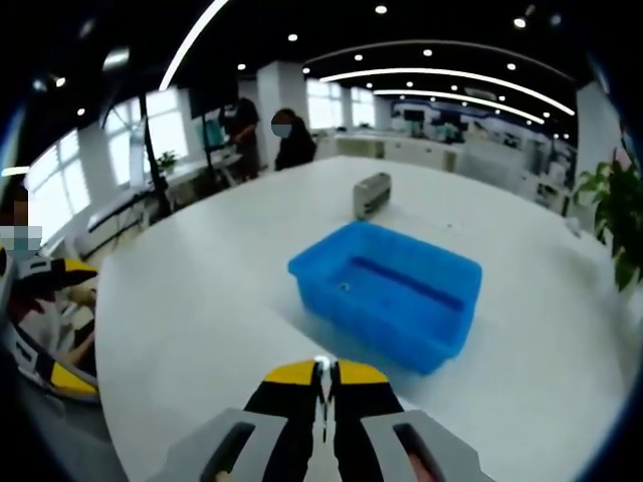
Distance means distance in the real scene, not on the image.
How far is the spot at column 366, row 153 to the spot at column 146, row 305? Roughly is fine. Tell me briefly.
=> Around 3.6 m.
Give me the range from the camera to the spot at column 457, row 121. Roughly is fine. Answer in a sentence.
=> The spot at column 457, row 121 sits about 3.4 m away.
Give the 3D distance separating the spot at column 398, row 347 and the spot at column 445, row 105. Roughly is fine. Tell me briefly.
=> Roughly 5.6 m in a straight line.
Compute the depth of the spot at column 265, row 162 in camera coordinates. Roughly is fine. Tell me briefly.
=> 3.9 m from the camera.
